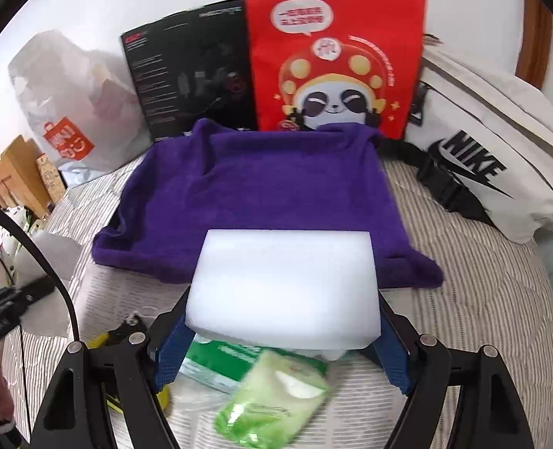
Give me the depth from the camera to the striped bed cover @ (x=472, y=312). roughly 17.7 cm
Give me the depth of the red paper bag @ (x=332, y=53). roughly 24.6 cm
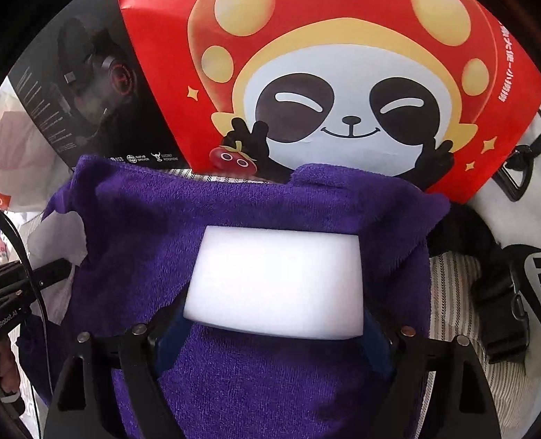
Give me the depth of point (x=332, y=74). roughly 7.3 cm
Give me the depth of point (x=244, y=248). roughly 9.9 cm
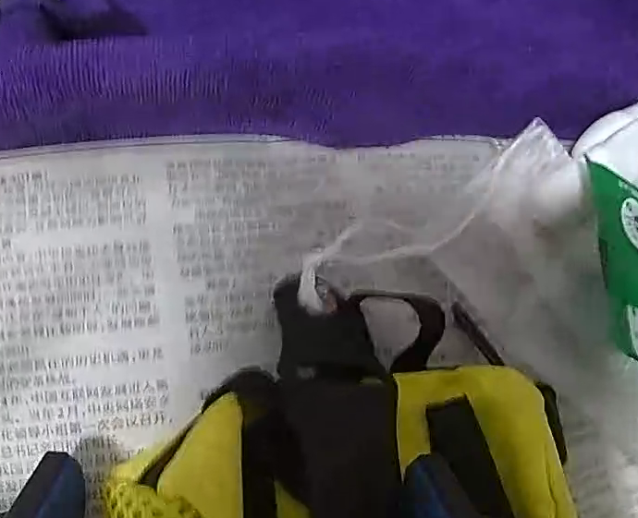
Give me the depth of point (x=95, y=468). roughly 10.9 cm
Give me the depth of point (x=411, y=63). roughly 15.4 cm
